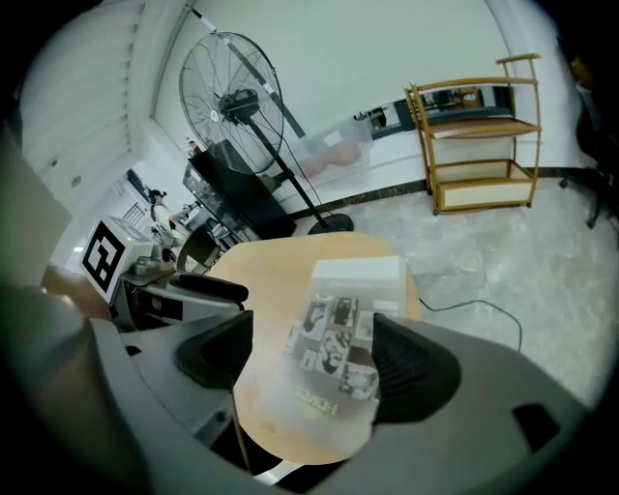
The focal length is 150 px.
delta depth point (198, 175) vs point (439, 299)? Say it as you would aloud.
Answer: Thirty-five centimetres.
delta depth point (310, 195) vs point (320, 239)? Say it as you would aloud.
Answer: Eighty-nine centimetres.
delta depth point (386, 200) vs point (423, 214)? Say it as you would aloud.
Answer: Twenty-six centimetres.
Is point (279, 294) less than 52 centimetres out from the lens? (Y/N)
Answer: Y.
